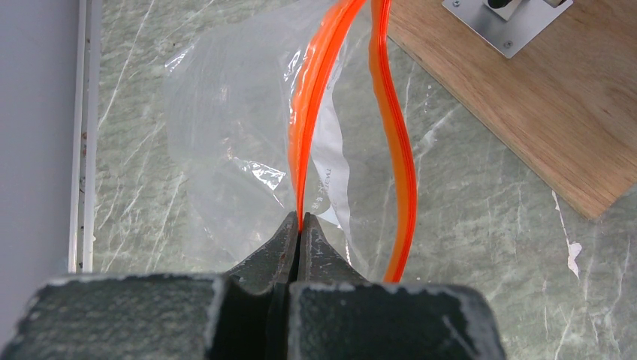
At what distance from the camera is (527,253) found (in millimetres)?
318

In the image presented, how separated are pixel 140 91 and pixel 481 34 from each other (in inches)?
16.04

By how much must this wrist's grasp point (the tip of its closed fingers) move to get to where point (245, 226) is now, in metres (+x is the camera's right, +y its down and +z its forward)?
(-0.073, 0.031, 0.204)

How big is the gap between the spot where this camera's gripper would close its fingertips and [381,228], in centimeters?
20.4

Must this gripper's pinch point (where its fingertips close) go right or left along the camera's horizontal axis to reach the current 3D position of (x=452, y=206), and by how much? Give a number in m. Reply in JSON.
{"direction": "right", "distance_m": 0.146}

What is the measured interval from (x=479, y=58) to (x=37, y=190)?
0.523m

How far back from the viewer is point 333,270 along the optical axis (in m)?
0.083

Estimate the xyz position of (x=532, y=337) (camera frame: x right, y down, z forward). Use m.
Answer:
(0.203, 0.147, 0.302)

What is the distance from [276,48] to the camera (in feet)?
1.290

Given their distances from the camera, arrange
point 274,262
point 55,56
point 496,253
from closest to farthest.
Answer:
1. point 274,262
2. point 496,253
3. point 55,56

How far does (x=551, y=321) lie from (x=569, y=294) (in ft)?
0.103

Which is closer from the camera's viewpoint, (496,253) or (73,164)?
(496,253)

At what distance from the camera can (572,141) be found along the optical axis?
324mm

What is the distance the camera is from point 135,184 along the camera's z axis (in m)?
0.376

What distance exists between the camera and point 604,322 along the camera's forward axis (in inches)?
11.77

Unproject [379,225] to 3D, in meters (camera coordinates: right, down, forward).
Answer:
(0.065, 0.045, 0.339)

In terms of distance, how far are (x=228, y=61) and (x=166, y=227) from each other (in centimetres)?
21.1

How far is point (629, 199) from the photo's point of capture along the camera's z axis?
319 mm

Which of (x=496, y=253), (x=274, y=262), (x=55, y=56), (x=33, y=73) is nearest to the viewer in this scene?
(x=274, y=262)

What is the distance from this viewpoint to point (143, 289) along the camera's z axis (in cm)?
3.3

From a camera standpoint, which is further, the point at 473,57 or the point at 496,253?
the point at 473,57

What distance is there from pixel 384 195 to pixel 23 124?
0.417 meters

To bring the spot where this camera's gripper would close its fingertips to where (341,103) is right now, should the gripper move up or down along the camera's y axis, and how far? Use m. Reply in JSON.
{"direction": "up", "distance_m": 0.108}

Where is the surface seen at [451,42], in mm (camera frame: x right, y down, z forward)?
(150, -156, 359)

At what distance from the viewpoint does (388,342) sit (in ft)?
0.099

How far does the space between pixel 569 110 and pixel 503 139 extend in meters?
0.070

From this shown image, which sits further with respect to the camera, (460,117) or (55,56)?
(55,56)
